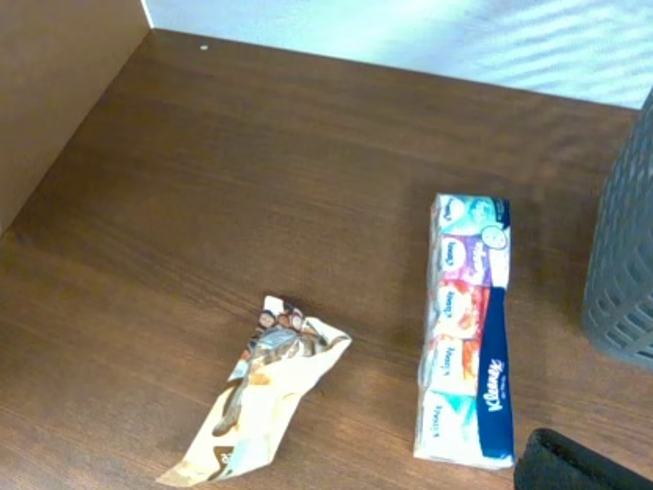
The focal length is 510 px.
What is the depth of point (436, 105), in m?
0.666
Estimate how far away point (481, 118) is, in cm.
64.6
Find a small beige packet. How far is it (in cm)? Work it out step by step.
Position in the image: (296, 346)
Endpoints: (212, 479), (309, 318)
Size in pixels = sqrt((309 - 212)^2 + (479 - 318)^2) = 188 px
Actual size: about 17.5 cm
Depth = focal length * actual size / size in pixels = 510 * 17.5 / 188 = 47.5 cm
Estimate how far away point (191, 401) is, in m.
0.529
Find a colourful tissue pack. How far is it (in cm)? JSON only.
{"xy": [467, 417], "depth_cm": 42.9}
